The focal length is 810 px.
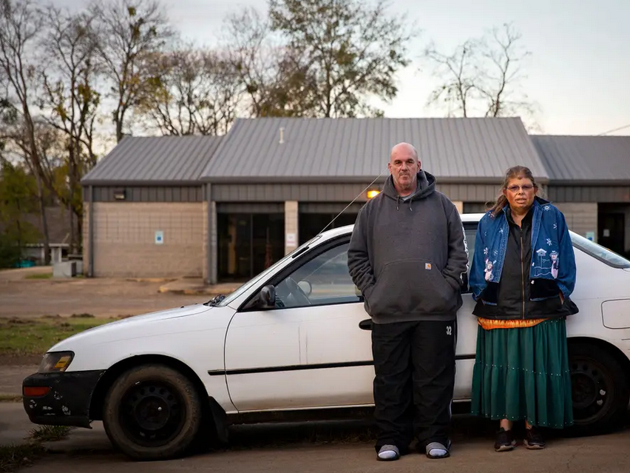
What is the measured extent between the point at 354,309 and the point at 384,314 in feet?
1.28

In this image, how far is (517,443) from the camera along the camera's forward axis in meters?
5.81

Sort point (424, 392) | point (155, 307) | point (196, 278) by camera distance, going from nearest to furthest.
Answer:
point (424, 392) < point (155, 307) < point (196, 278)

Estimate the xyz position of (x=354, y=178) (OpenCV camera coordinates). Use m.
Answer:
(1.41, -2.08, 28.72)

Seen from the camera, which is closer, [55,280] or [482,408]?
[482,408]

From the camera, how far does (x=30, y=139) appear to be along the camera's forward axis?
4993 cm

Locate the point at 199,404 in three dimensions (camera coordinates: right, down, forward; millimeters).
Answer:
(-849, 1233, 5932)

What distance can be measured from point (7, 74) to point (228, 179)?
25.7m

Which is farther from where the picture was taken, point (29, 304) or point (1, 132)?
point (1, 132)

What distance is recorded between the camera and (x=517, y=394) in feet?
18.4

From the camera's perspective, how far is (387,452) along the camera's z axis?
545cm

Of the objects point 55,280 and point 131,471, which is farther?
point 55,280

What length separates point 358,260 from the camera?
18.6ft

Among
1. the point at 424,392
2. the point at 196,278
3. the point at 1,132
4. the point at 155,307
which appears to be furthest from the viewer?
the point at 1,132

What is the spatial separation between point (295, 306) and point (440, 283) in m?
1.13

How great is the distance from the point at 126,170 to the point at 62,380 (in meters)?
27.6

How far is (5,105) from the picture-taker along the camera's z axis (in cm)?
5045

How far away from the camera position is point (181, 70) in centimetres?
5176

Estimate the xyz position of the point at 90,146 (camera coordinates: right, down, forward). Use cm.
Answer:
(-1409, -567, 5084)

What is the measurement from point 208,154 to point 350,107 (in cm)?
1837

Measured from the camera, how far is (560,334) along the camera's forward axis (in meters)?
5.64

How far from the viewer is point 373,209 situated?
574cm

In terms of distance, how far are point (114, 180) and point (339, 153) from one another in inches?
355
